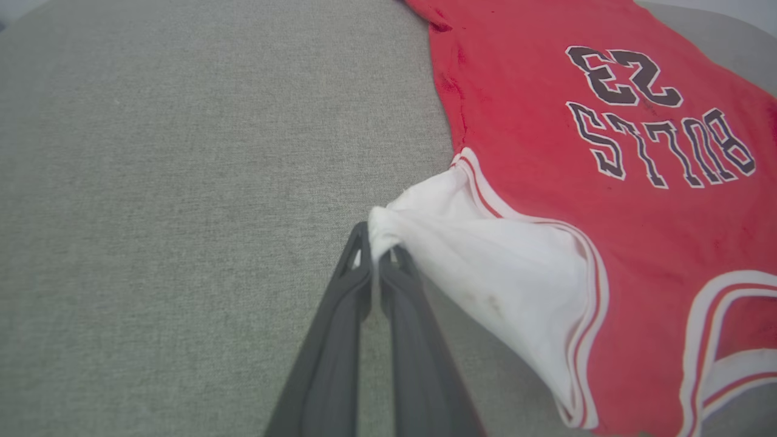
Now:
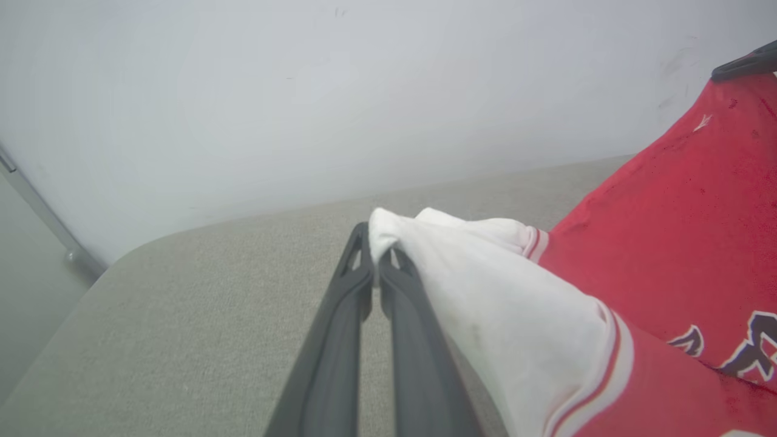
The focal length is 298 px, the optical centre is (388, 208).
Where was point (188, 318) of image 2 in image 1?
[121, 49]
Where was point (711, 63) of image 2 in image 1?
out of view
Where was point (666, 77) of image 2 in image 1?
out of view
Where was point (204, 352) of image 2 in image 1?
[140, 77]
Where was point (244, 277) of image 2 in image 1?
[191, 18]
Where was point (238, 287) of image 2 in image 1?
[183, 27]
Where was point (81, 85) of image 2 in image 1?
out of view
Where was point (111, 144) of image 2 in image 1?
out of view
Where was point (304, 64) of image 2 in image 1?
out of view
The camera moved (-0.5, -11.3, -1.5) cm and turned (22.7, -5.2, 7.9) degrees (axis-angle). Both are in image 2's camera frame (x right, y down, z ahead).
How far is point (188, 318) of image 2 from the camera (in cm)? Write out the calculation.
In image 1: (121, 49)
Lens distortion: too large to triangulate
Depth by eye ≈ 30.1 cm
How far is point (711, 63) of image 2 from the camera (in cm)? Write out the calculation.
In image 1: out of view, so can't triangulate
Depth by eye ≈ 64.6 cm
